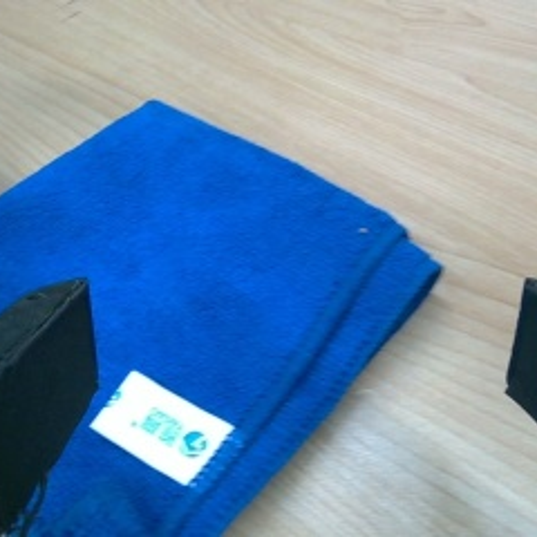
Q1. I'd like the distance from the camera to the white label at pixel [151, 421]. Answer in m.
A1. 0.142 meters

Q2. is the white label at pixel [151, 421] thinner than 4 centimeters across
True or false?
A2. True

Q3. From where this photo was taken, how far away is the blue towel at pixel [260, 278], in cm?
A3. 16.5 centimeters

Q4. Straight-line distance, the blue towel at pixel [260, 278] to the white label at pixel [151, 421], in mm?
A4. 57 millimeters

